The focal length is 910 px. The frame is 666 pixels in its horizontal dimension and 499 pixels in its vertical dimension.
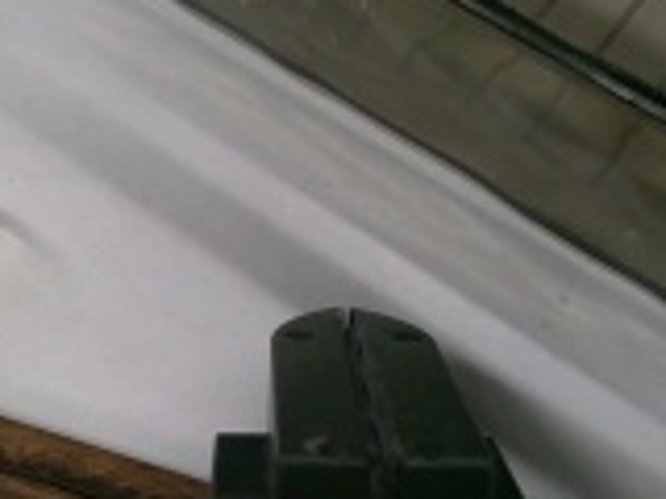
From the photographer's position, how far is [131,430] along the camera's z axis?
0.110 meters

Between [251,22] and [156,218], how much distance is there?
31mm

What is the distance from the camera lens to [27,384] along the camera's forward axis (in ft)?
0.369

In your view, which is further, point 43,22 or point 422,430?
point 43,22

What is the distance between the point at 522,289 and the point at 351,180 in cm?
2.8

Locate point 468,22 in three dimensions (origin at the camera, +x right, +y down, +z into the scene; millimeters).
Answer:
(15, -25, 105)

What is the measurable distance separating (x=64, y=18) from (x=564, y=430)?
95mm

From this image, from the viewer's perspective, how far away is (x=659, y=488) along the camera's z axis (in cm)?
11.1

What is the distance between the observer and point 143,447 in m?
0.110

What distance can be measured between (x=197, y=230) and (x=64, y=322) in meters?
0.022

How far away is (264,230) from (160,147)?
0.066ft

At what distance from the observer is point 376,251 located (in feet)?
0.406

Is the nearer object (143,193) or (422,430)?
(422,430)

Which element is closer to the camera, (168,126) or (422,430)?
(422,430)

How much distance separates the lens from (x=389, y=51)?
117 millimetres

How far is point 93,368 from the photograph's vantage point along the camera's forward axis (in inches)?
4.48

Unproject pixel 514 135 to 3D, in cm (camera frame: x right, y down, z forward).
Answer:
(2.2, -1.4, 11.5)

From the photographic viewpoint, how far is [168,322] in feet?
0.386

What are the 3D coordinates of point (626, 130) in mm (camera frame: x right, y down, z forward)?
(32, -13, 103)

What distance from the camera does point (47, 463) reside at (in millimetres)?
108
